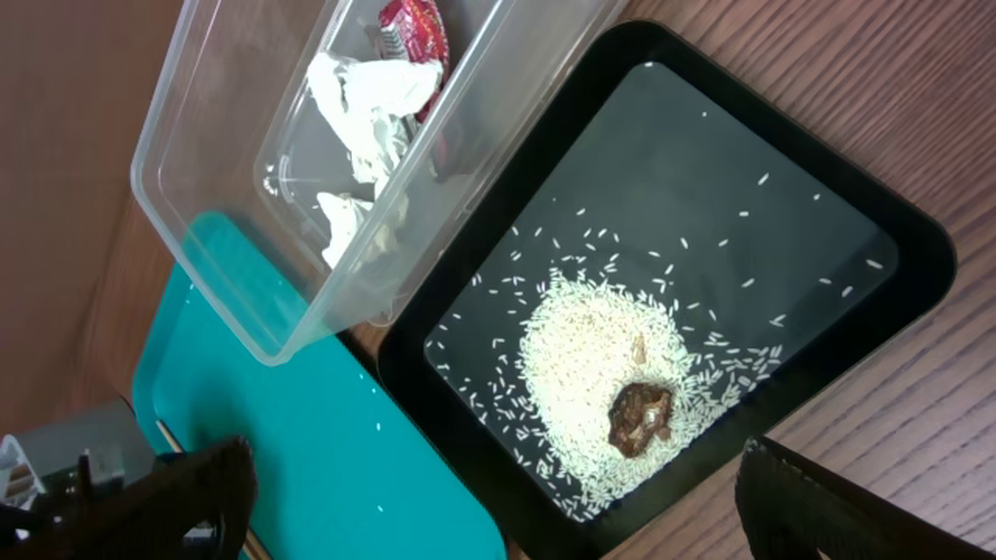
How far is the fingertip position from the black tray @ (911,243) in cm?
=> 23.9
